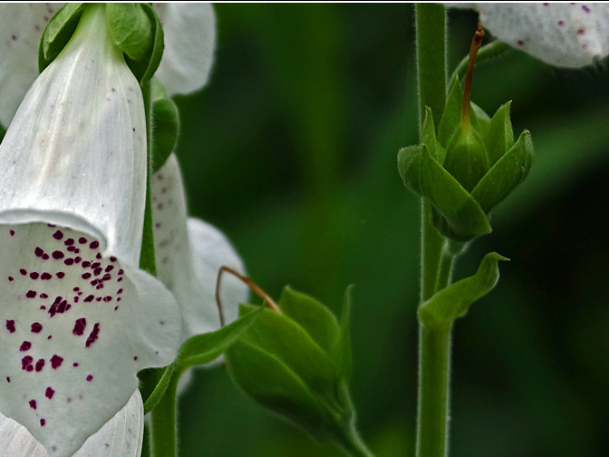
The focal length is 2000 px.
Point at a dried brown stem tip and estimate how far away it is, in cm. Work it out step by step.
Location: (469, 69)
Edge pixels: (463, 123), (480, 23)
Size in pixels = √((480 − 463)² + (123 − 23)²) = 101 px
True size ≈ 1.3 cm
Depth = focal length × true size ÷ size in pixels = 2000 × 1.3 ÷ 101 = 25.7 cm
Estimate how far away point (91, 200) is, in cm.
22.7
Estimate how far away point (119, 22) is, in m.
0.233
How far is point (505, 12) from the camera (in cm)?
22.7
